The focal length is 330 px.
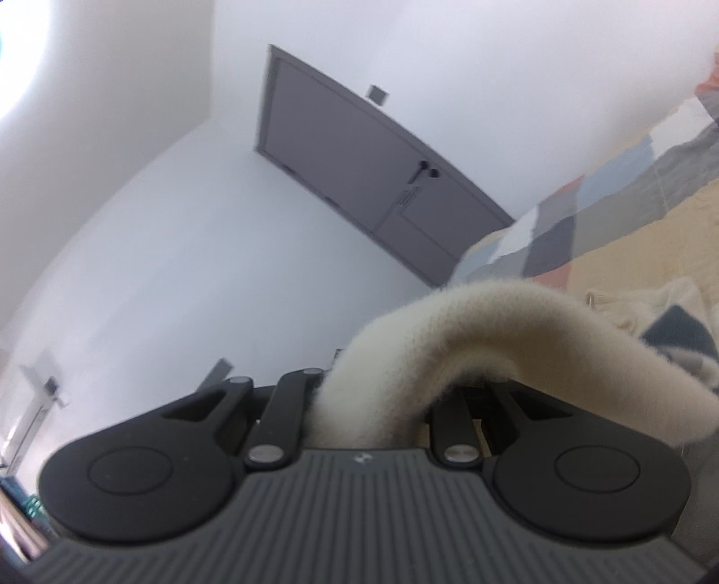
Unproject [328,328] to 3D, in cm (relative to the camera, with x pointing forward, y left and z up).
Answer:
(211.5, 23.2, -34.1)

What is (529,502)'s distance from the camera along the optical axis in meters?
0.040

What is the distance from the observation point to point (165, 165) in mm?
2104

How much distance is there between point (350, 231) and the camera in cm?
241.7

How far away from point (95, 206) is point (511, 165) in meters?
2.590

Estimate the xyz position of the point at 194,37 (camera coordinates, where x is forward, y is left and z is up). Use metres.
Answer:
(1.489, 1.061, 1.481)

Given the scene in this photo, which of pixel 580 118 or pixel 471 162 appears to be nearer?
pixel 580 118

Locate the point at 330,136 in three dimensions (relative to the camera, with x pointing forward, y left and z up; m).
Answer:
(1.897, 0.203, 0.836)

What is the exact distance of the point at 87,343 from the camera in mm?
1541

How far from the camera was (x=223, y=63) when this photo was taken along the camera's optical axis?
178.3cm

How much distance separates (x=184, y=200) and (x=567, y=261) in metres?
2.295

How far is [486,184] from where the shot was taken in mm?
1566

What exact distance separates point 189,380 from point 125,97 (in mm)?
1747

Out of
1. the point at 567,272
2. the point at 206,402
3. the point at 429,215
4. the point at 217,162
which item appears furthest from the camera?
the point at 217,162

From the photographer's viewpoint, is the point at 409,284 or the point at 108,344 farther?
the point at 409,284

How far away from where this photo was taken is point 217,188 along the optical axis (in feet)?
7.202

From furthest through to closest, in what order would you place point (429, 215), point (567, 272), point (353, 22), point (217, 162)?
point (217, 162), point (429, 215), point (353, 22), point (567, 272)

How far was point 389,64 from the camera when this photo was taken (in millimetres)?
1317

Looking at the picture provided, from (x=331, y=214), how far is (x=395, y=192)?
1.996 feet

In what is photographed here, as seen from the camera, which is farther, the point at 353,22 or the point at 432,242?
the point at 432,242

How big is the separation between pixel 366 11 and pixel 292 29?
472mm

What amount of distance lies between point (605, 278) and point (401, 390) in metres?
0.583

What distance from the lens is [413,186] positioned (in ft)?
6.099
